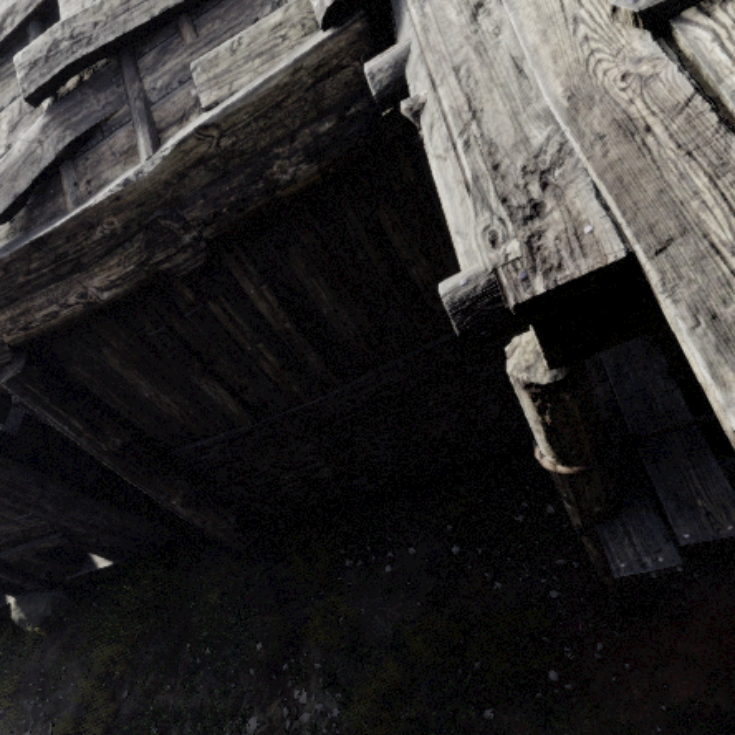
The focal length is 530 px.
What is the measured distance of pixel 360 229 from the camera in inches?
185

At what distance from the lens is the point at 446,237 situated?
476 cm

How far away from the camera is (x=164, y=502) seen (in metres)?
7.15

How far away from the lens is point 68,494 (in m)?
7.89

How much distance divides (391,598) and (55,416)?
4.51 m

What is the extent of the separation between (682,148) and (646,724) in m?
5.26

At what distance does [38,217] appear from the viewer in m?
4.92

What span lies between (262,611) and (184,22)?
7.01 m

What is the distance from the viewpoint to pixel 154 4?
4.39 metres

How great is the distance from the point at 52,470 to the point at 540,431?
305 inches

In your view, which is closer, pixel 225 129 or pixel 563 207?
pixel 563 207

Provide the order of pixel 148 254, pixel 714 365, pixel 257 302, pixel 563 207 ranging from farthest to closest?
pixel 257 302 → pixel 148 254 → pixel 563 207 → pixel 714 365

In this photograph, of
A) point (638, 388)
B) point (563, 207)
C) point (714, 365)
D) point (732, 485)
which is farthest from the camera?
point (638, 388)

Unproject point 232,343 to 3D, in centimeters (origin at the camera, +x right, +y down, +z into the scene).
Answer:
(-137, -23, 556)

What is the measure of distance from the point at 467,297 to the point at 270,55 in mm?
2831

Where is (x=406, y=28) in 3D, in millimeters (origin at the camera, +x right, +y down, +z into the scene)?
(253, -2065, 3340)

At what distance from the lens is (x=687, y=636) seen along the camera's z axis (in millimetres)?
5017

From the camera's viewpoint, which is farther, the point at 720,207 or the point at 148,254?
the point at 148,254

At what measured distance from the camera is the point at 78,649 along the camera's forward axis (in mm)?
8493

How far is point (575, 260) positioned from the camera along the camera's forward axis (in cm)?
203

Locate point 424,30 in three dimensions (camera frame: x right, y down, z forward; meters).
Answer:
(0.35, -1.95, 3.16)

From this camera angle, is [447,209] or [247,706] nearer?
[447,209]

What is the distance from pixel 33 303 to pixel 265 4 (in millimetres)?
3327
